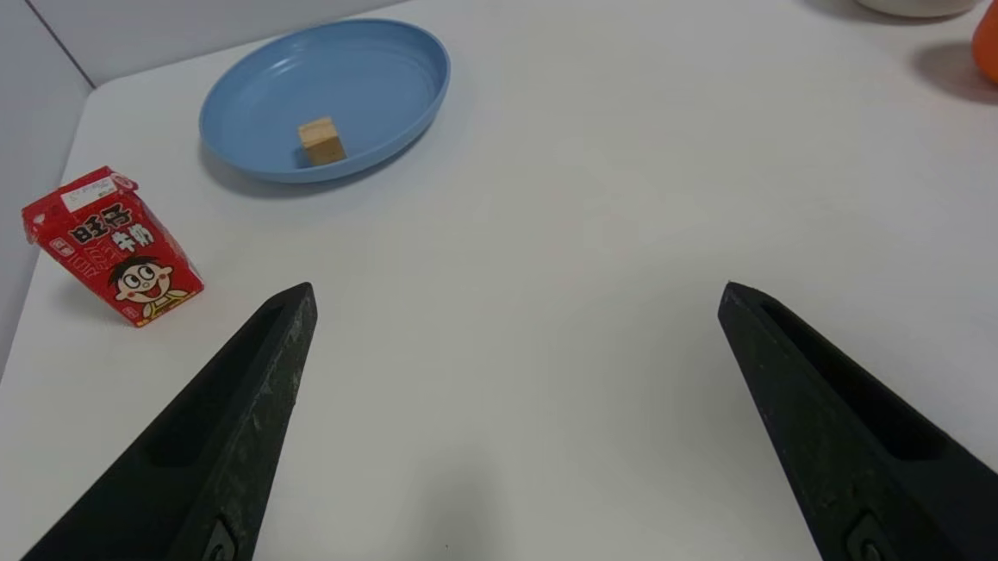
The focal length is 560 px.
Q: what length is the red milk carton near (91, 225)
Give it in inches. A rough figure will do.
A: 4 inches
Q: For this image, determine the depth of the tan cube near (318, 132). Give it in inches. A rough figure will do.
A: 15 inches
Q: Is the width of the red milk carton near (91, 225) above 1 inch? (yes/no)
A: Yes
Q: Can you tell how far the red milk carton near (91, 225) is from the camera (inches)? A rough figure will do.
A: 12 inches
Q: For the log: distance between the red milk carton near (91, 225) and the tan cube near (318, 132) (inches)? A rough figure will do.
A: 6 inches
